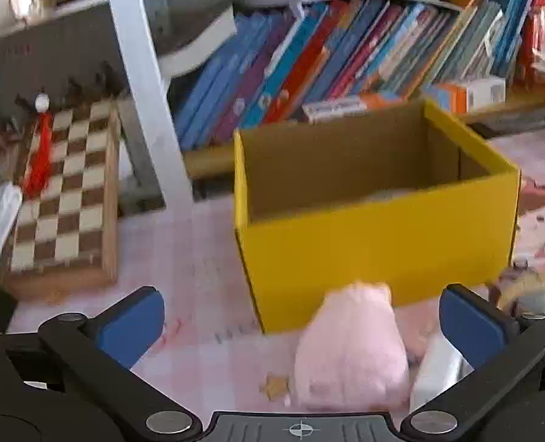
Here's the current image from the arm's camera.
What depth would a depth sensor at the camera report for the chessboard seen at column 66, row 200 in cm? The depth is 51.5 cm.
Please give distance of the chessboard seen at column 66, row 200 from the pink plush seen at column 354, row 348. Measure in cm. I get 39.7 cm.
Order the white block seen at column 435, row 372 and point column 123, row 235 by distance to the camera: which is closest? The white block seen at column 435, row 372 is the nearer one.
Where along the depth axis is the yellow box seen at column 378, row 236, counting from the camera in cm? 35.0 cm.
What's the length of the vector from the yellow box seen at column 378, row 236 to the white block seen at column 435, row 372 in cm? ~11.8 cm
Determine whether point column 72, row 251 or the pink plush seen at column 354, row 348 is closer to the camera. The pink plush seen at column 354, row 348, by the look of it.
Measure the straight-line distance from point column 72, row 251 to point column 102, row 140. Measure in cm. It comes to 16.7 cm.
